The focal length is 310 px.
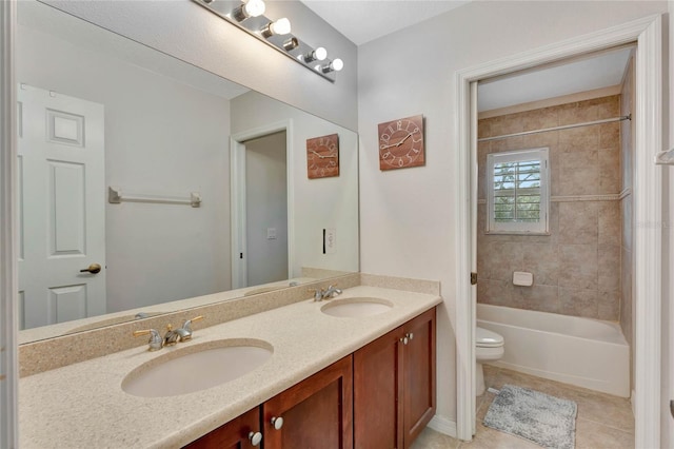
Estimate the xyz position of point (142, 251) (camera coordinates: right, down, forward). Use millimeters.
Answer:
(-725, 100, 1153)

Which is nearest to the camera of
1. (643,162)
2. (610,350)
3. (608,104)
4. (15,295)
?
(15,295)

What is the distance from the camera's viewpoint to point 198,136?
4.35ft

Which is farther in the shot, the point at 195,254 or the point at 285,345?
the point at 195,254

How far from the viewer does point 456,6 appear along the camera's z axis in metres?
1.74

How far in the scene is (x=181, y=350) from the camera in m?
1.04

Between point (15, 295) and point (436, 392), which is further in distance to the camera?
point (436, 392)

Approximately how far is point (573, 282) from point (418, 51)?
248 cm

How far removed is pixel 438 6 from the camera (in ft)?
5.71

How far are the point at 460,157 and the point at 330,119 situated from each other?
818 mm

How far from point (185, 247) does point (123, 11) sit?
87 centimetres

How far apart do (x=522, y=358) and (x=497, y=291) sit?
30.1 inches

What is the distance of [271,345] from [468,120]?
1.55m

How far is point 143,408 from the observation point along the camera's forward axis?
27.7 inches

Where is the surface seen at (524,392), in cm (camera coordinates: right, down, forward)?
(135, 121, 222)

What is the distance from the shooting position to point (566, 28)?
1457 mm

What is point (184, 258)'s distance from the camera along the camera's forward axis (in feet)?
4.20

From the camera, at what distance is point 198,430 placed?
0.65 metres

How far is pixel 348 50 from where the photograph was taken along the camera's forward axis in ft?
6.81

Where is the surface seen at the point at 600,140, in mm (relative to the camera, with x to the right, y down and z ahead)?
(2298, -729, 2693)

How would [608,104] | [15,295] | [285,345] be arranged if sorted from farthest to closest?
[608,104], [285,345], [15,295]

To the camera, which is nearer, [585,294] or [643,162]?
[643,162]

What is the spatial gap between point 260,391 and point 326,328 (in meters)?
0.50
